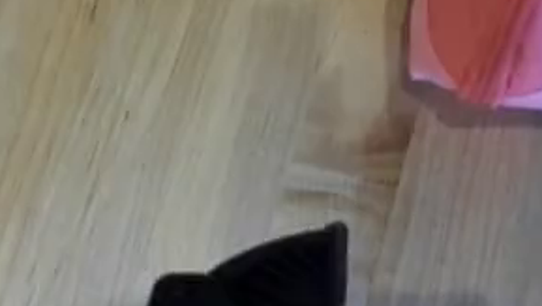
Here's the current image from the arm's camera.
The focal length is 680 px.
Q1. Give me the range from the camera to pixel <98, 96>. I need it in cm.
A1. 29.9 centimeters

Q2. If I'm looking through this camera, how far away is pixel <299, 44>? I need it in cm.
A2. 30.3 centimeters

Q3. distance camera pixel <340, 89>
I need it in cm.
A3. 29.6 centimeters

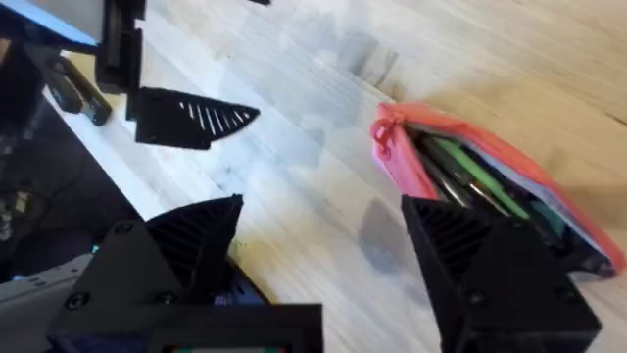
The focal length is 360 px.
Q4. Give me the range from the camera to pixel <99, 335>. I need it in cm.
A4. 9.8 centimeters

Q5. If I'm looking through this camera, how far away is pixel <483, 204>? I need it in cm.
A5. 32.0 centimeters

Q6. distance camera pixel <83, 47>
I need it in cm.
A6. 23.9 centimeters

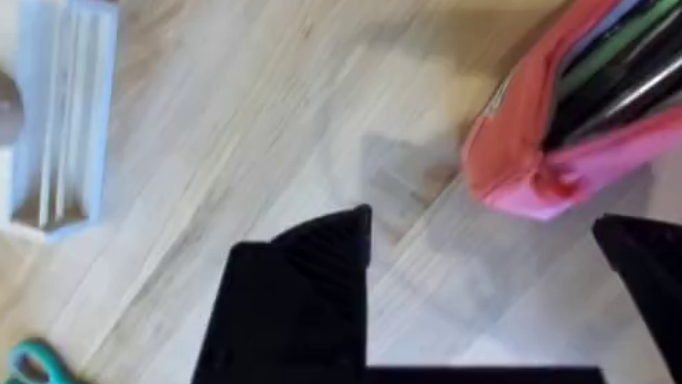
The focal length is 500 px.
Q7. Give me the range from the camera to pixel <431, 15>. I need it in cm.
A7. 33.3 centimeters

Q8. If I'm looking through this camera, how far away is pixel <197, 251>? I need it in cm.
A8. 41.1 centimeters

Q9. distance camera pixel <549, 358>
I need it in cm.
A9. 35.0 centimeters

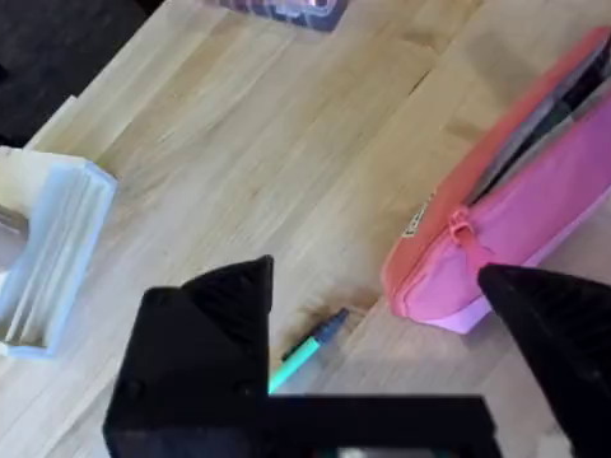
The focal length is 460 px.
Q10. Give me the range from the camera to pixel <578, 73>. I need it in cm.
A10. 31.4 centimeters

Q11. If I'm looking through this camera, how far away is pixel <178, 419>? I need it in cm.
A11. 9.4 centimeters

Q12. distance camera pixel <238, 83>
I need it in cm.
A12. 47.0 centimeters

